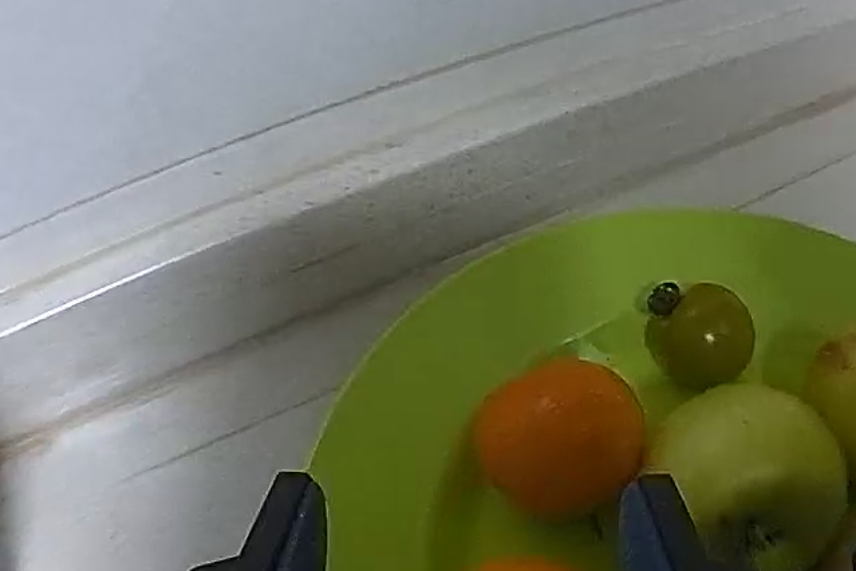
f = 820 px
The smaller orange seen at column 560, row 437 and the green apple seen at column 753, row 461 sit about 0.044 meters from each other.
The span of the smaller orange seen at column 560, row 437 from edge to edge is 0.039 meters.
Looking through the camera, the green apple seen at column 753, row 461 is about 0.167 meters away.
